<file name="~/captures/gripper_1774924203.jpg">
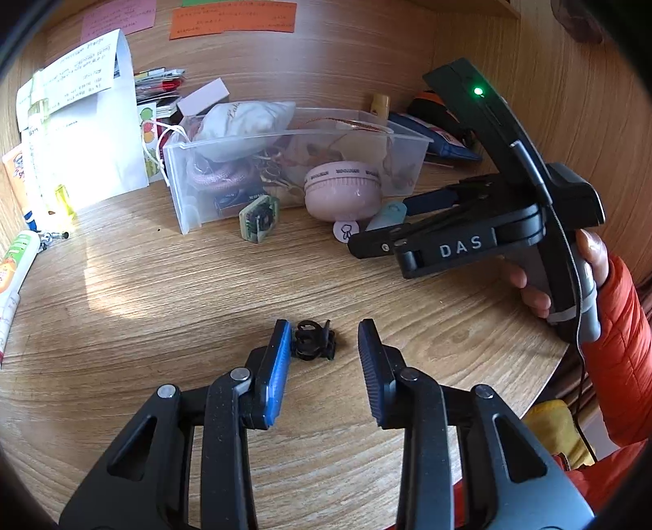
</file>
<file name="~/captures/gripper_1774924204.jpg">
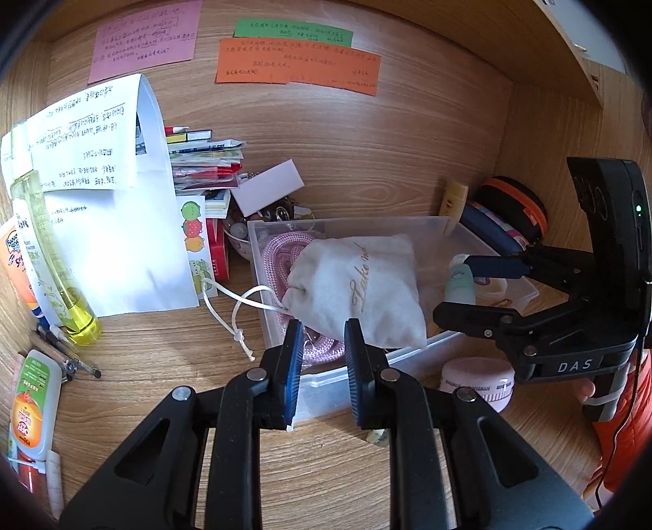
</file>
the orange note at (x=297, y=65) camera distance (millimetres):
235
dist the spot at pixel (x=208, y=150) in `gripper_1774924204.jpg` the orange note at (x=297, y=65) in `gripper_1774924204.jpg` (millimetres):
160
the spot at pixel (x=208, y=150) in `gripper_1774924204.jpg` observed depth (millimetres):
198
